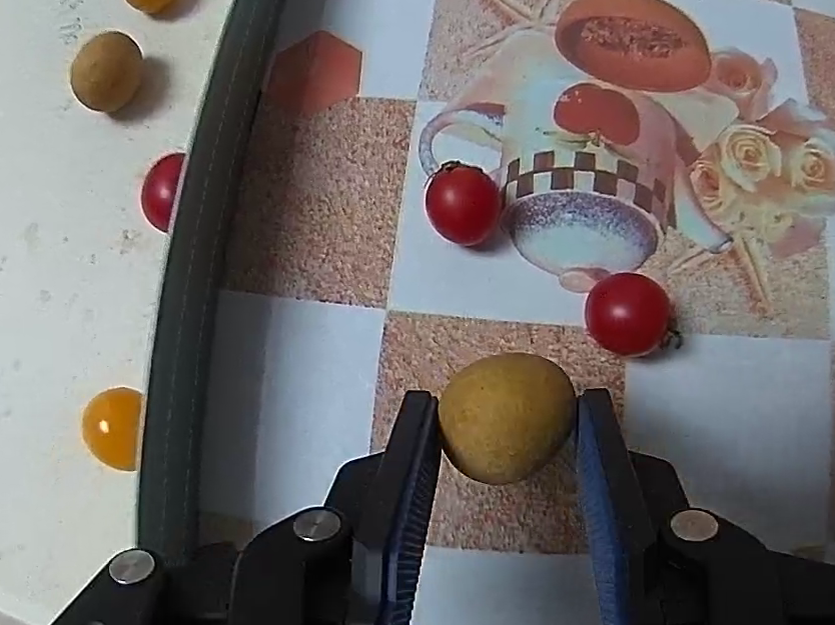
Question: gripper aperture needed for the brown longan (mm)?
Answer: 25

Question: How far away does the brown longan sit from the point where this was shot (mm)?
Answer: 106

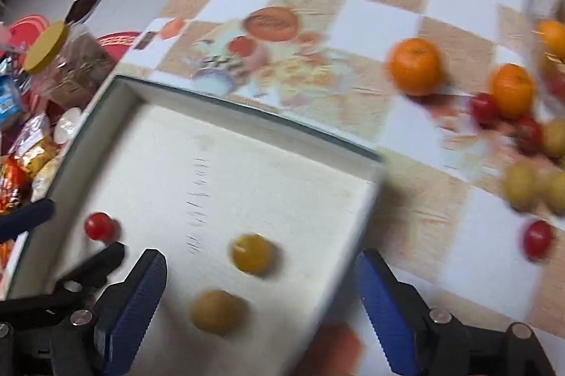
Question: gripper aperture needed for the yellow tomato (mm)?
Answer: 22

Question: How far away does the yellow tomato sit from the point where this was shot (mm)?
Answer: 158

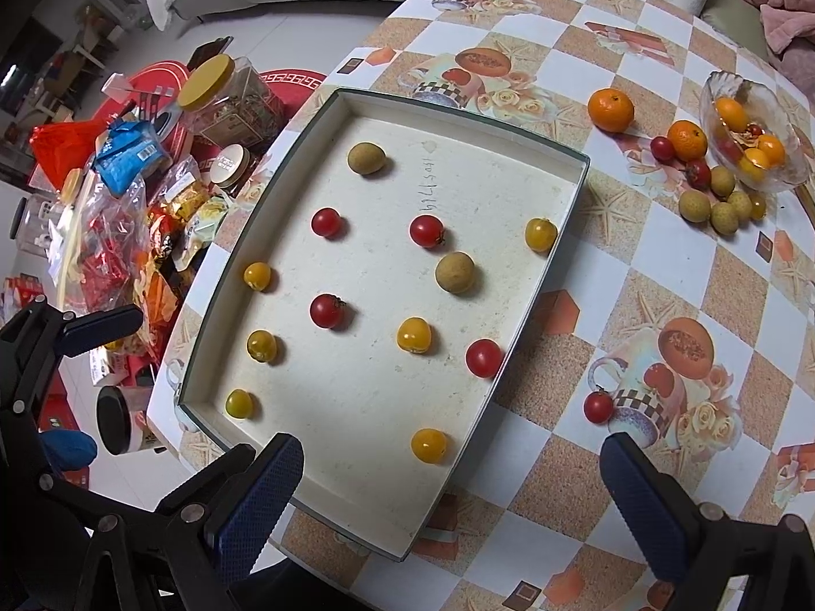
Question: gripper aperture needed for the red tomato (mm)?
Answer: 25

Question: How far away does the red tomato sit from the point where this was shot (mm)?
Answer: 221

